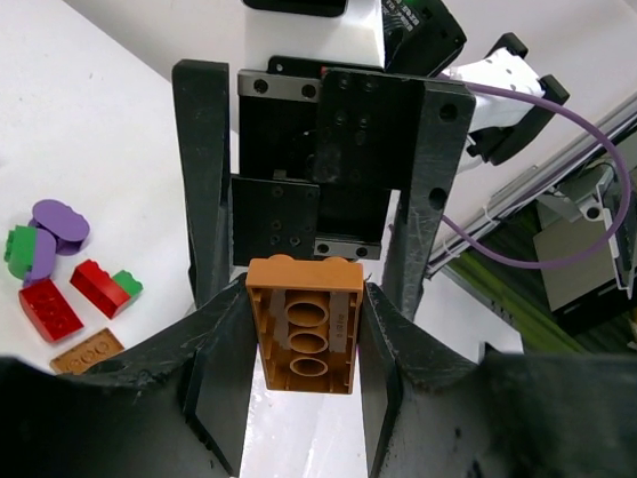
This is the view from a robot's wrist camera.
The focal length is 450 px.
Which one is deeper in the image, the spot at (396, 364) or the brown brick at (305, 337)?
brown brick at (305, 337)
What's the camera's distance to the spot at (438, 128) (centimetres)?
17.4
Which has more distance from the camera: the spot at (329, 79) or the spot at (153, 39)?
spot at (153, 39)
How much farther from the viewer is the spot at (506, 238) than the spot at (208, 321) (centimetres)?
370.0
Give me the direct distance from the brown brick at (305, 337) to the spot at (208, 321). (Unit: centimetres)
5.2
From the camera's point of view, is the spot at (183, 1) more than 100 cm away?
no
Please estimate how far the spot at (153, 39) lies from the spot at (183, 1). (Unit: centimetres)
9.9
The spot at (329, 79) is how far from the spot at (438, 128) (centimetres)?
4.8
